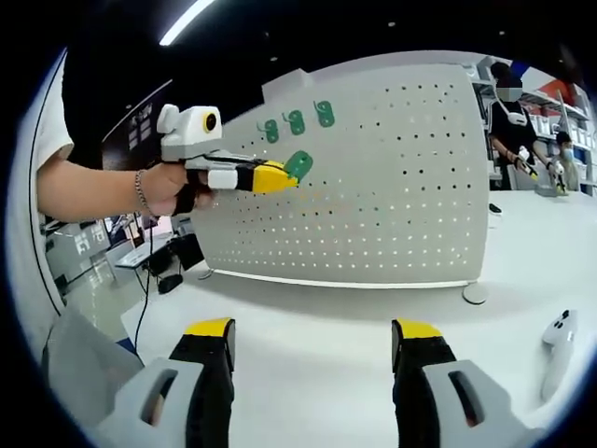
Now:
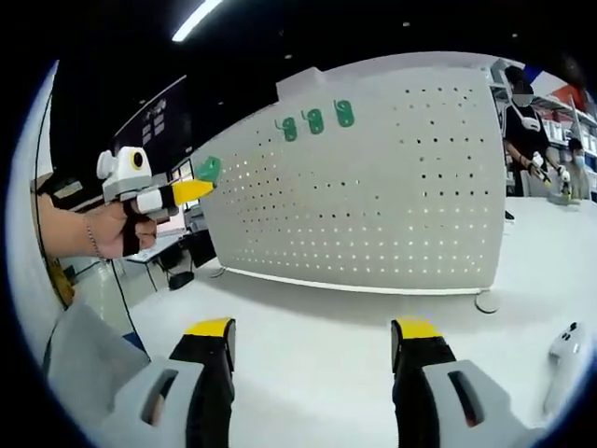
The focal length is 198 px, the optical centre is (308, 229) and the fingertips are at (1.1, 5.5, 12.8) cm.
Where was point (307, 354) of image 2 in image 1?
[297, 351]
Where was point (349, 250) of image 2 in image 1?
[333, 247]
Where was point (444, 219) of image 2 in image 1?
[427, 214]
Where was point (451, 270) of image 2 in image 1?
[437, 263]
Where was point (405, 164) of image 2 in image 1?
[386, 161]
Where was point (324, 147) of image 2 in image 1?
[305, 147]
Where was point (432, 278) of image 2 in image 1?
[417, 272]
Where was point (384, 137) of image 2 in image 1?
[365, 135]
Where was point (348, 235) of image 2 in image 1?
[331, 232]
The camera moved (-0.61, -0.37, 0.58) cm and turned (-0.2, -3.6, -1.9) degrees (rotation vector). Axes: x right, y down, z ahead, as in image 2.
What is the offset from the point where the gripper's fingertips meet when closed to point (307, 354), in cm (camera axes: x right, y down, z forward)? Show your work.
In image 1: (297, 351)
Lens distortion: too large to triangulate
Depth ≈ 24.5 cm
Right of the camera ≈ -0.2 cm
Down from the camera ≈ 18.1 cm
Offset = (right, down, depth) − fingertips = (-0.2, 18.1, 24.5) − (1.1, 5.5, 12.8) = (-1.3, 12.6, 11.7) cm
Between the fingers? no
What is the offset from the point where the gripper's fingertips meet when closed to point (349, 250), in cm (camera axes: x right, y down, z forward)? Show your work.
In image 1: (333, 247)
Lens distortion: small
With the camera's turn undone = (333, 247) rotated by (0.2, 3.6, 1.9) degrees = (345, 248)
Disparity in x = 345 − 349 = -4 px, too small to triangulate
Depth ≈ 34.9 cm
Right of the camera = (x − centre x) × depth / focal length = (349 − 308) × 34.9 / 198 = 7.2 cm
Down from the camera = (y − centre y) × depth / focal length = (250 − 229) × 34.9 / 198 = 3.7 cm
Offset = (right, down, depth) − fingertips = (7.2, 3.7, 34.9) − (1.1, 5.5, 12.8) = (6.1, -1.8, 22.1) cm
Between the fingers? no
